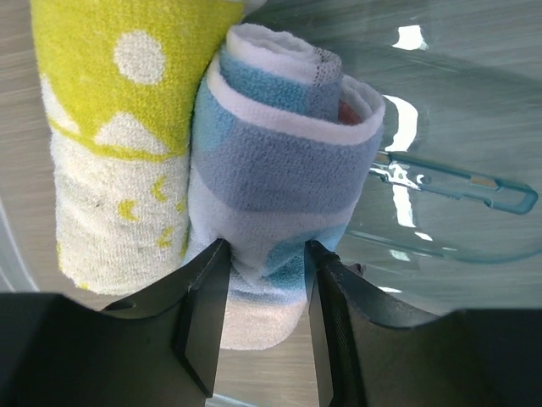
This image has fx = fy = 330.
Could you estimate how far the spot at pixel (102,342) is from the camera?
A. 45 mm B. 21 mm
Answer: A
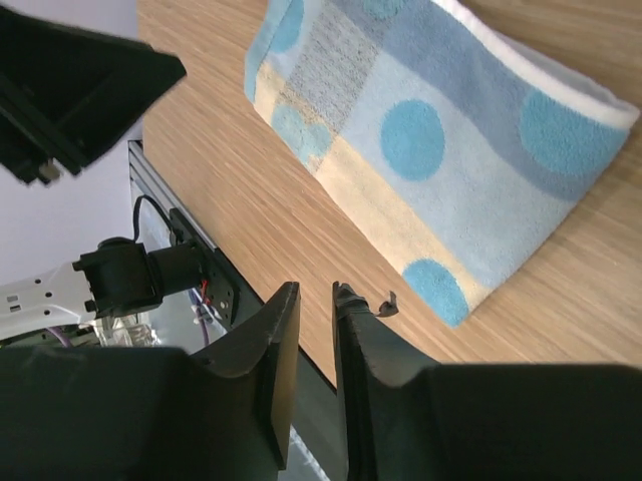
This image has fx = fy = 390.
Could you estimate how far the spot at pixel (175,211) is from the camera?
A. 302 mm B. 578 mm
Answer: B
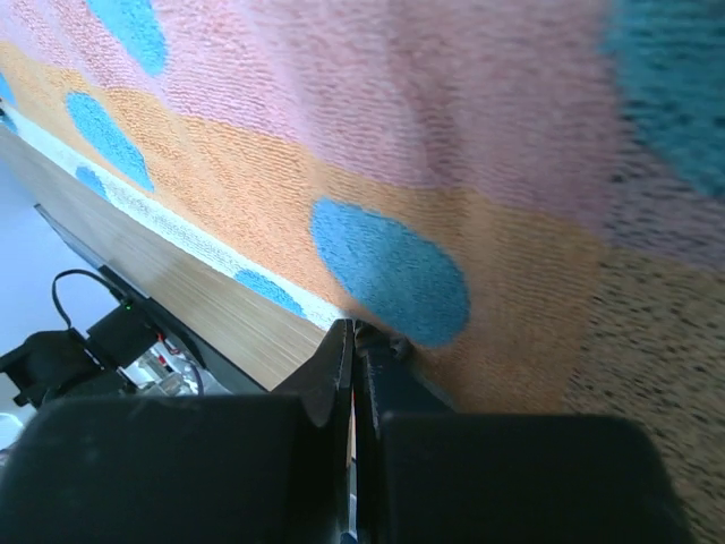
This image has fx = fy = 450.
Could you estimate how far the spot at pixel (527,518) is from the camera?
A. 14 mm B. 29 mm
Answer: B
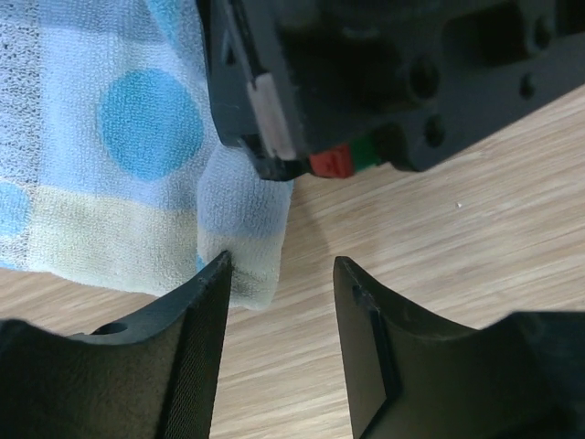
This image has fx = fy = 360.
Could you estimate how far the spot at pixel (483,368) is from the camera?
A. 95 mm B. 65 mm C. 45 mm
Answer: C
